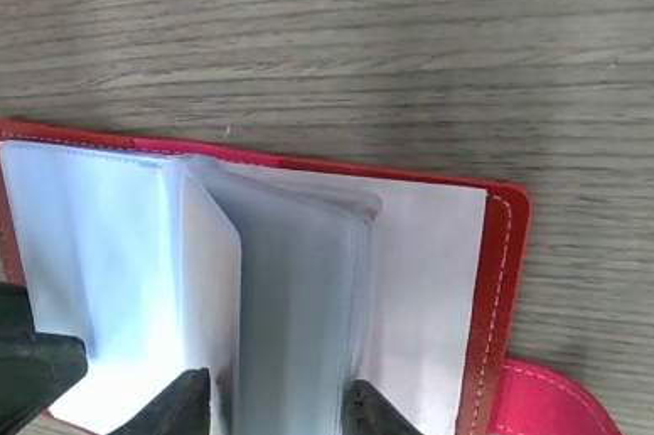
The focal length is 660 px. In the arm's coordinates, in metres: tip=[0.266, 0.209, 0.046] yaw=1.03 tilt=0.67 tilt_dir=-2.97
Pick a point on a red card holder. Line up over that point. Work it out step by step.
Red card holder: pixel (516, 400)
Where the gripper would land: (291, 374)
Error right in the image ≈ 0.049 m
Error up in the image ≈ -0.004 m
Image right, in the arm's axes = (cos(yaw), sin(yaw)) = (cos(1.03), sin(1.03)) = (0.515, 0.857)
Image up, in the arm's axes = (-sin(yaw), cos(yaw)) = (-0.857, 0.515)
Move = error right * image right + error up * image up = 0.049 * (0.515, 0.857) + (-0.004) * (-0.857, 0.515) = (0.029, 0.040) m
Goal = tip + move = (0.266, 0.209) + (0.029, 0.040) = (0.295, 0.249) m
Distance to move = sqrt(0.029^2 + 0.040^2) = 0.049 m
Lined up already (within 0.02 m)? 0.049 >= 0.02, so no
